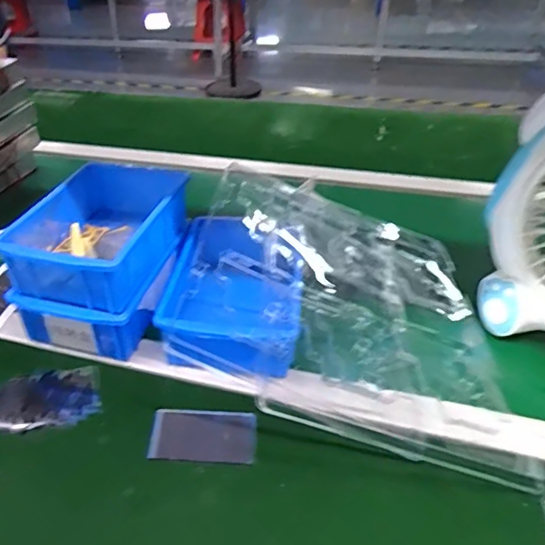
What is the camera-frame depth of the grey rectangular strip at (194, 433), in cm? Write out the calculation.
Opposite edges: (150, 433), (256, 439)
Real size parallel to the image plane ≈ 9.4 cm
Size in pixels = √((256 − 150)² + (439 − 433)²) = 106 px
Focal length ≈ 520 px
Depth = focal length × real size / size in pixels = 520 × 9.4 / 106 = 46.1 cm
